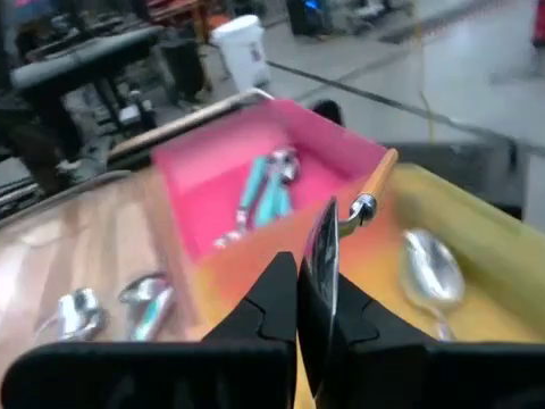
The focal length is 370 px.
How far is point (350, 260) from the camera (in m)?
0.314
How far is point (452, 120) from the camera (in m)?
2.290
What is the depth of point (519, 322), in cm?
23.0
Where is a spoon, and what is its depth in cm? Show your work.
Position in the image: (433, 283)
Opposite edges: (407, 296), (459, 270)
Size in pixels = sqrt((459 - 407)^2 + (296 - 270)^2) = 58 px
Real size ≈ 4.2 cm
Distance = focal length * real size / size in pixels = 370 * 4.2 / 58 = 26.8 cm
